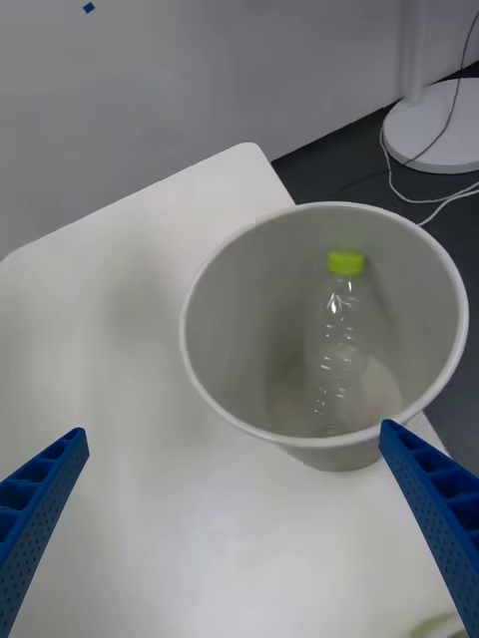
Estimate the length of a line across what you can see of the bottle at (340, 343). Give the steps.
Actual span ≈ 9.5 cm
Edge pixels: (305, 343), (386, 343)
Apparent span = 386 - 305 = 81 px
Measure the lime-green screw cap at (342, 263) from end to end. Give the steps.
Actual span ≈ 3.0 cm
Edge pixels: (328, 263), (363, 263)
Apparent span = 363 - 328 = 35 px
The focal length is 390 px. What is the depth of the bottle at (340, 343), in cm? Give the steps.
Depth = focal length · actual span / apparent span = 390 · 9.5 / 81 = 45.7 cm
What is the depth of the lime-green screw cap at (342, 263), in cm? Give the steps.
Depth = focal length · actual span / apparent span = 390 · 3.0 / 35 = 33.4 cm
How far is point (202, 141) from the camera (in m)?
1.640
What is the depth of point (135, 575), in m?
0.443
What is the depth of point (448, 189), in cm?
148.5
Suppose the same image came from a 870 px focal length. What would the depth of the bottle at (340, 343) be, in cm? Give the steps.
Depth = focal length · actual span / apparent span = 870 · 9.5 / 81 = 102.0 cm
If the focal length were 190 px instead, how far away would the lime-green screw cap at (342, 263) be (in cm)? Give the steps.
Depth = focal length · actual span / apparent span = 190 · 3.0 / 35 = 16.3 cm
